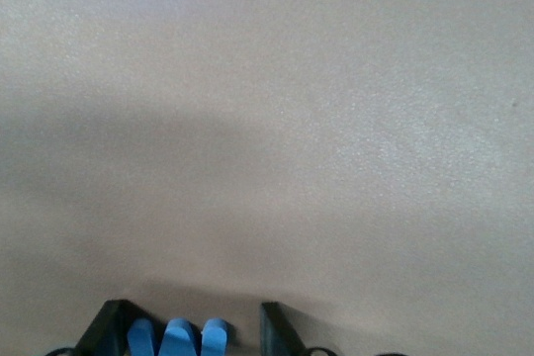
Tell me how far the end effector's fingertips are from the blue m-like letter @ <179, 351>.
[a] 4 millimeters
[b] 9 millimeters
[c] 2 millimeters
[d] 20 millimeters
[d]
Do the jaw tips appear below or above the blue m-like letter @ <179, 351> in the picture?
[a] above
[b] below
[a]
